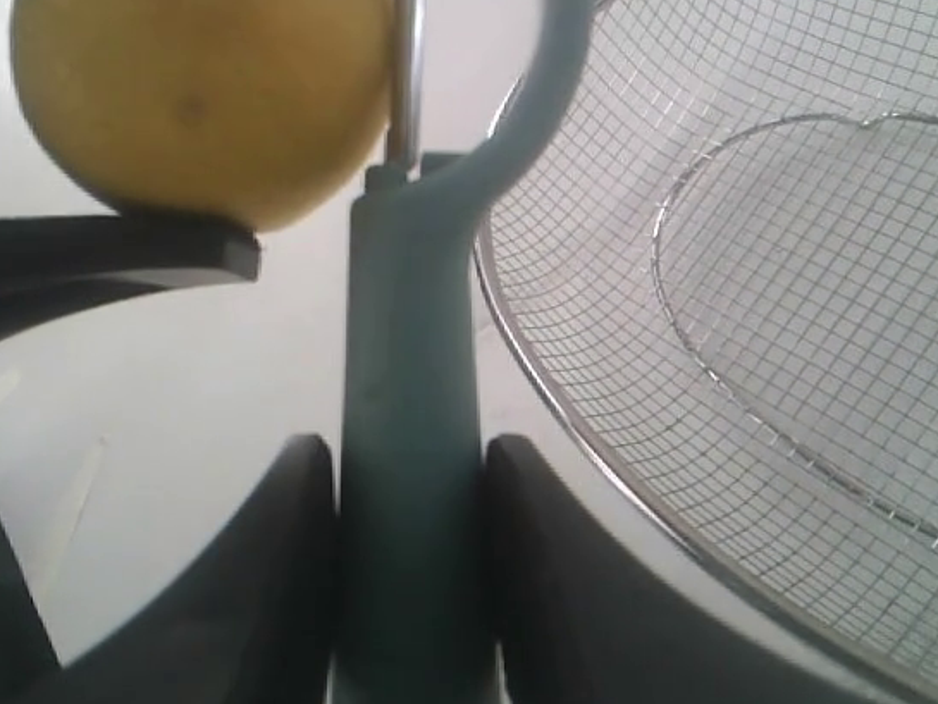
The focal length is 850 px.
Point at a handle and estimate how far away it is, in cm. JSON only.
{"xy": [413, 469], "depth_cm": 9.9}
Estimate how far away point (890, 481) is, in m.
0.261
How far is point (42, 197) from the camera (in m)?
0.557
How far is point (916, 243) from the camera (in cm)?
28.4
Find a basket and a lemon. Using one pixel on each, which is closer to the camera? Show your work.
Basket: at (742, 331), depth ≈ 30.1 cm
Lemon: at (200, 54), depth ≈ 11.0 cm
Comparison: 11.0 < 30.1
Closer to the camera: lemon
